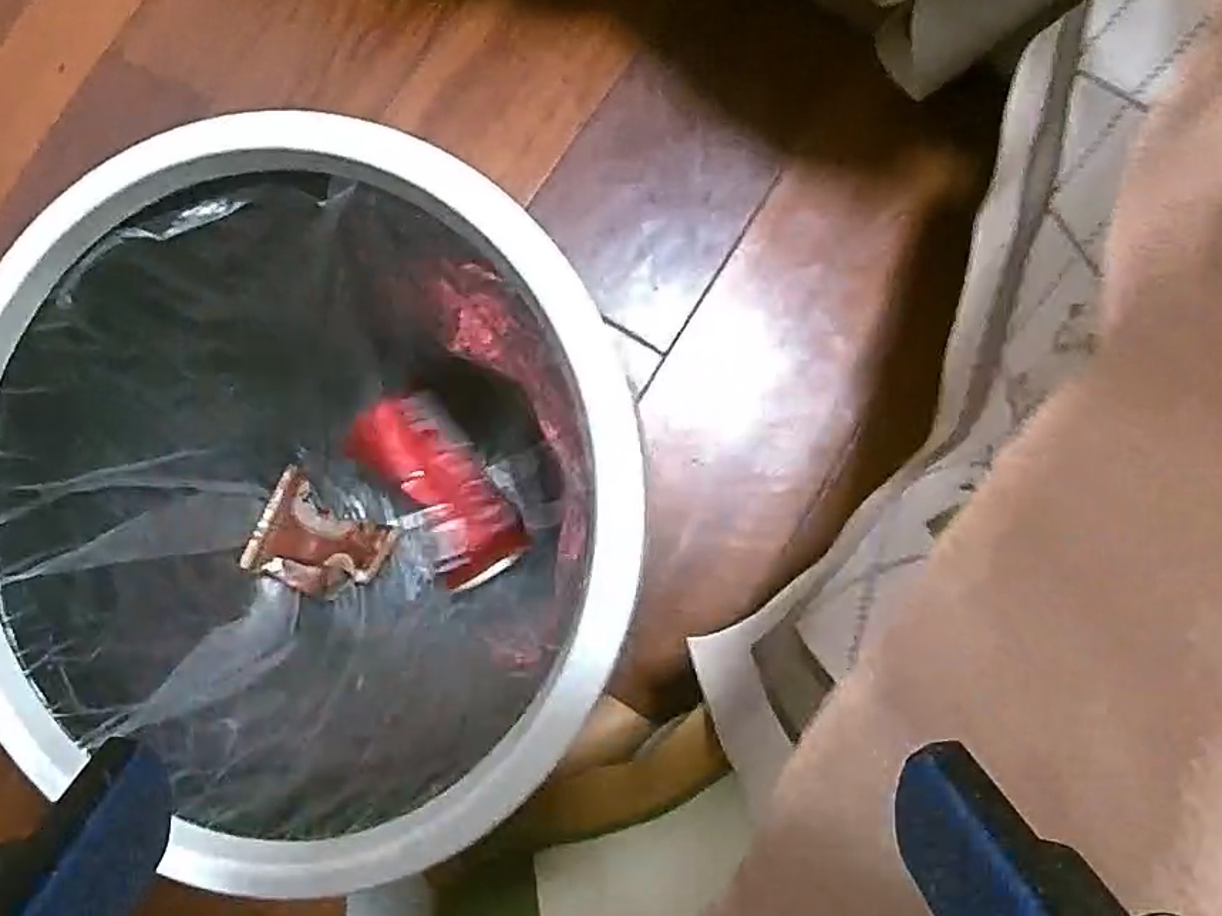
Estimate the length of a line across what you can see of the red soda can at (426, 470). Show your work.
True size ≈ 10.5 cm
Edge pixels: (377, 402), (497, 569)
Apparent size = sqrt((497 - 377)^2 + (569 - 402)^2) = 206 px
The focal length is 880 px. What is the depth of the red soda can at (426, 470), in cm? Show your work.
Depth = focal length * true size / apparent size = 880 * 10.5 / 206 = 44.9 cm
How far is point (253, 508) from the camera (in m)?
0.456
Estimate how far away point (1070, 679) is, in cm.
12.9
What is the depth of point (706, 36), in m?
0.511
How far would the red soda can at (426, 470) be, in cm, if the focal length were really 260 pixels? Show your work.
Depth = focal length * true size / apparent size = 260 * 10.5 / 206 = 13.3 cm
